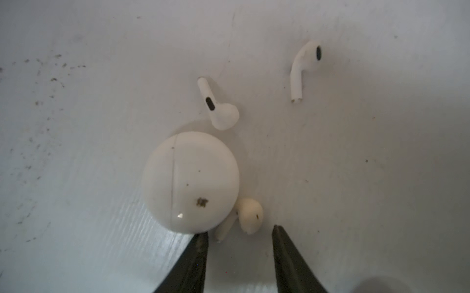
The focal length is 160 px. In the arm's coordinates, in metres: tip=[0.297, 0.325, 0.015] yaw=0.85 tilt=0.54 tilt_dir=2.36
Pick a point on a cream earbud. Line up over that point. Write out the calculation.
Cream earbud: pixel (250, 215)
Spot straight below the gripper: (239, 231)
Gap right in the picture ≈ 0.006 m
Gap up in the picture ≈ 0.011 m
Picture right, in the arm's axes = (cos(yaw), sin(yaw)) = (cos(0.85), sin(0.85)) = (0.660, 0.751)
Picture up, in the arm's axes = (-sin(yaw), cos(yaw)) = (-0.751, 0.660)
Move = gap right × picture right + gap up × picture up = 0.006 × (0.660, 0.751) + 0.011 × (-0.751, 0.660) = (-0.004, 0.012) m
Goal = tip + move = (0.297, 0.325) + (-0.004, 0.012) = (0.293, 0.337) m
Length of the move = √((-0.004)² + 0.012²) = 0.013 m
Lined up already (within 0.02 m)? 0.013 < 0.02, so yes
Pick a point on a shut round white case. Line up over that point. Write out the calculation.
Shut round white case: pixel (190, 181)
Spot straight below the gripper: (239, 231)
Gap right in the picture ≈ -0.025 m
Gap up in the picture ≈ 0.031 m
Picture right, in the arm's axes = (cos(yaw), sin(yaw)) = (cos(0.85), sin(0.85)) = (0.660, 0.751)
Picture up, in the arm's axes = (-sin(yaw), cos(yaw)) = (-0.751, 0.660)
Move = gap right × picture right + gap up × picture up = -0.025 × (0.660, 0.751) + 0.031 × (-0.751, 0.660) = (-0.040, 0.002) m
Goal = tip + move = (0.297, 0.325) + (-0.040, 0.002) = (0.257, 0.327) m
Length of the move = √((-0.040)² + 0.002²) = 0.040 m
Lined up already (within 0.02 m)? 0.040 ≥ 0.02, so no
